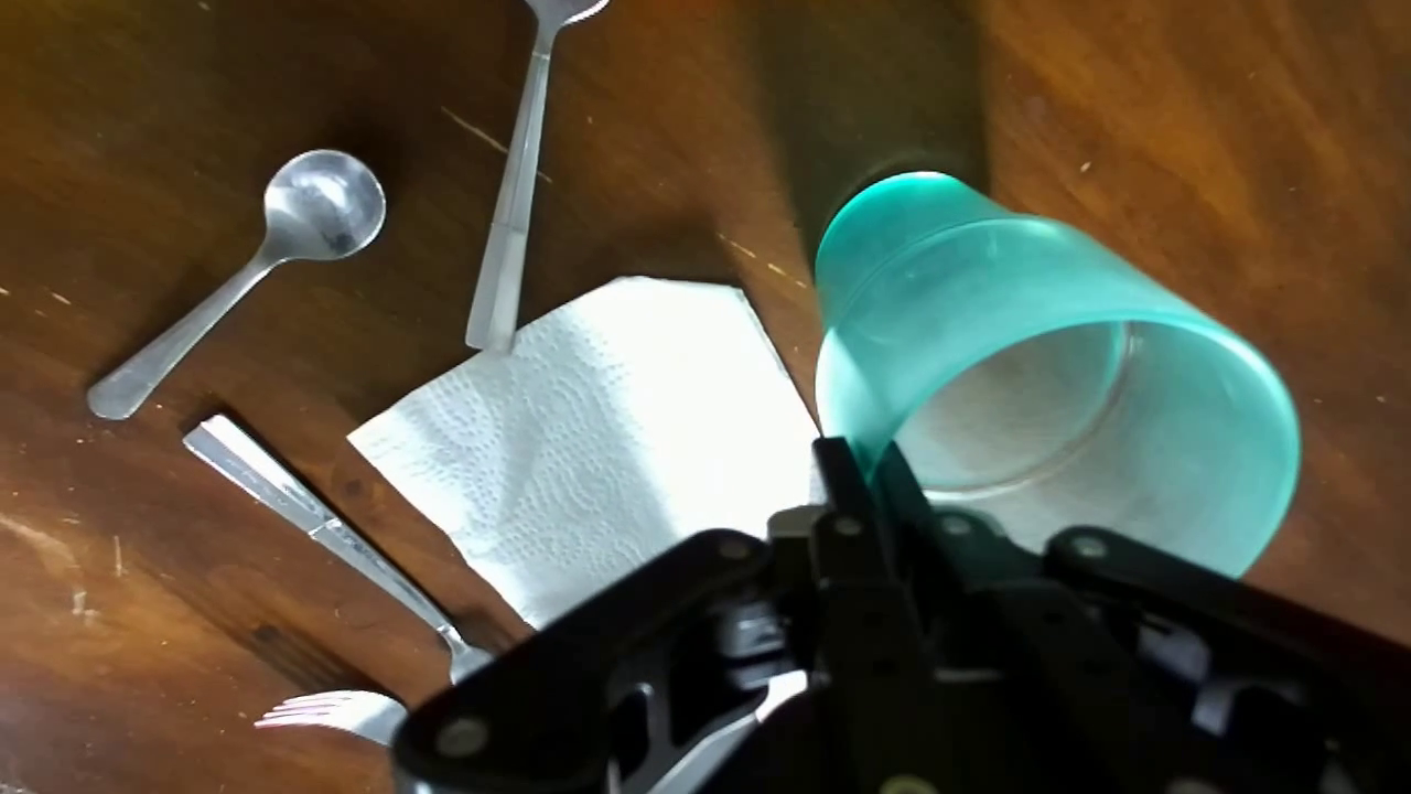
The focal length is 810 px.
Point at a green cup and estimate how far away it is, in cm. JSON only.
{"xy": [993, 275], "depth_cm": 16.2}
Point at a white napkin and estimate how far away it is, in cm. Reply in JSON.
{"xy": [618, 431], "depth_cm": 30.3}
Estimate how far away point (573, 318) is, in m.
0.277
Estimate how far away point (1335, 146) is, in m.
0.288
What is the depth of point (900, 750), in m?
0.074
